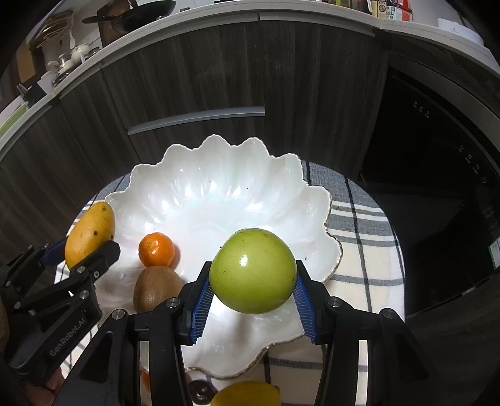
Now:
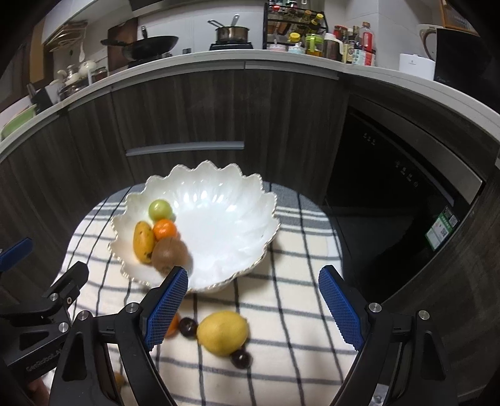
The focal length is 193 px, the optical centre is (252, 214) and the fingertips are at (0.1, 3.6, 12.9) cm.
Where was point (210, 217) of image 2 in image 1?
[222, 219]
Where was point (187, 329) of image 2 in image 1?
[199, 395]
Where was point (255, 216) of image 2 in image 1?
[293, 222]
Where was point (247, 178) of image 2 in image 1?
[277, 160]
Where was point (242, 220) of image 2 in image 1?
[272, 225]
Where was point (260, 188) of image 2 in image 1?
[299, 177]
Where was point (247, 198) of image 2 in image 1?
[278, 190]
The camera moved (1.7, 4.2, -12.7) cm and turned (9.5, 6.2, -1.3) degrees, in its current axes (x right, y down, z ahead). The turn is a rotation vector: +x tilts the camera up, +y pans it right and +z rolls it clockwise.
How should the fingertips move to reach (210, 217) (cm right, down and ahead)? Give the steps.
Same point in image 1: (222, 219)
Lens distortion: small
With the camera's turn undone = (222, 219) rotated by (-9.5, -6.2, 1.3) degrees = (199, 251)
Shift in y = 251 - 217 = 34 px
Pixels from centre = 251 - 214 = 37 px
Depth = (focal length * move down - pixels from centre * move ahead) / shift = (193 * 4.2 - 37 * (-12.7)) / 34 = (810.6 - (-469.9)) / 34 = 1280.5 / 34 = 37.7 cm
Right of the camera: about -8.4 cm
Down from the camera: about 0.5 cm
Offset = (right, down, depth) - fingertips = (-8.4, 0.5, 37.7) - (0.1, 3.6, 12.9) = (-8.5, -3.1, 24.8) cm
If I closed now, would that point be between the fingertips? no
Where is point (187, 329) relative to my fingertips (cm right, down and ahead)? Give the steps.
Same point in image 1: (199, 395)
Lens distortion: too large to triangulate
Depth: about 20.3 cm
Right of the camera: about -8.3 cm
Down from the camera: about 14.4 cm
Offset = (right, down, depth) - fingertips = (-8.3, 14.4, 20.3) - (0.1, 3.6, 12.9) = (-8.4, 10.8, 7.4) cm
If I closed now, would that point be between the fingertips? no
